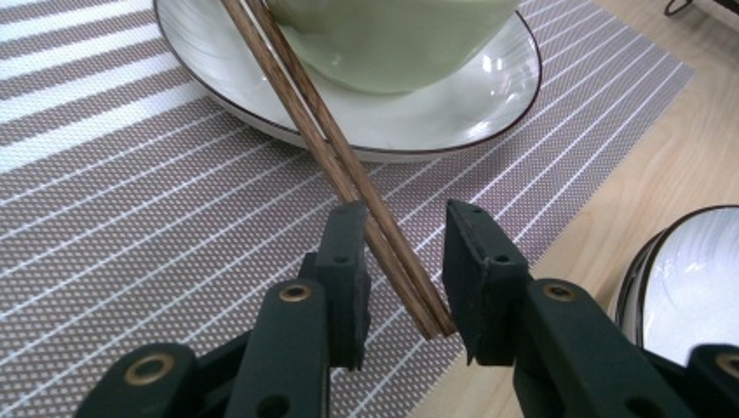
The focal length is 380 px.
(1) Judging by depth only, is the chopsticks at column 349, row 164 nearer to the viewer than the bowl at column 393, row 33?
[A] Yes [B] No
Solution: A
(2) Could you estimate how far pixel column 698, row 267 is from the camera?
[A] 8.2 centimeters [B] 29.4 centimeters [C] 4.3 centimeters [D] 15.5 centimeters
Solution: D
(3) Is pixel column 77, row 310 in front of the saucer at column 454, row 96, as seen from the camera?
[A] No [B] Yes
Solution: B
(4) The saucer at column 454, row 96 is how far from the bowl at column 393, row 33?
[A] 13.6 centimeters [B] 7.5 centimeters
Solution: B
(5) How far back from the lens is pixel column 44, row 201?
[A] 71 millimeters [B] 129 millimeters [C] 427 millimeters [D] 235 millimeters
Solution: B
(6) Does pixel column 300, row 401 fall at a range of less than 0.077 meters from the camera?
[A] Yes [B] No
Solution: A
